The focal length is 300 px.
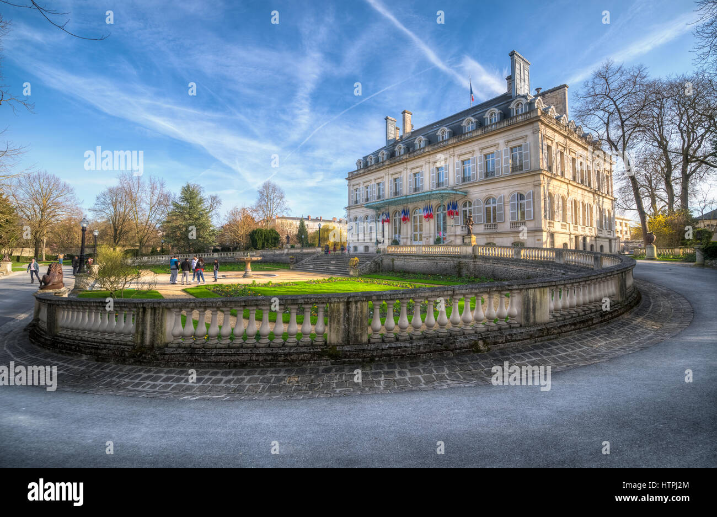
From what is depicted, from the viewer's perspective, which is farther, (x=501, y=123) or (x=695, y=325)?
(x=501, y=123)

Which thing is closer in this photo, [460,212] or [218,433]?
[218,433]

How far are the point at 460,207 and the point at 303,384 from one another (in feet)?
96.0

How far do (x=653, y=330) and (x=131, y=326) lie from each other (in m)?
10.1

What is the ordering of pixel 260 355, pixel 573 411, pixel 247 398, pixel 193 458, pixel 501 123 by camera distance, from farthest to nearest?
pixel 501 123, pixel 260 355, pixel 247 398, pixel 573 411, pixel 193 458

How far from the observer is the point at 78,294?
46.1ft

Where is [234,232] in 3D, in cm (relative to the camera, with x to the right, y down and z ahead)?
(-2253, -482, 5459)

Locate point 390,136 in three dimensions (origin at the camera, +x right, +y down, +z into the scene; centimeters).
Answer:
(464, -1782, 4388)

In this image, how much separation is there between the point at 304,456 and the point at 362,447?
479mm

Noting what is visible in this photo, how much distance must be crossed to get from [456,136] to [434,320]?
3011cm

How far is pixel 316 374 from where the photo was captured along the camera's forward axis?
14.0ft

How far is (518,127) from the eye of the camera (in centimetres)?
2595

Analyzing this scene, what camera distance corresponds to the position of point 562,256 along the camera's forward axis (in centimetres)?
1454

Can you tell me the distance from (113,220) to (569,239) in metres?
56.9

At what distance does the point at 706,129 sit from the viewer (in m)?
14.9

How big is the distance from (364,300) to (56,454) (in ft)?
11.8

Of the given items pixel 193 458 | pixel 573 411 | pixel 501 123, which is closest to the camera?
pixel 193 458

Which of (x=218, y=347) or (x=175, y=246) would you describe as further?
(x=175, y=246)

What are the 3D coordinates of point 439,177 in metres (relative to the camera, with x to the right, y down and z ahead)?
(8.79, -8.82, 32.62)

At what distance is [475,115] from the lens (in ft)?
103

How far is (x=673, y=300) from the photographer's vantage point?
8.54 m

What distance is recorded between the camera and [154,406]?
137 inches

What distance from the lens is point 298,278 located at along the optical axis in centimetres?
2180
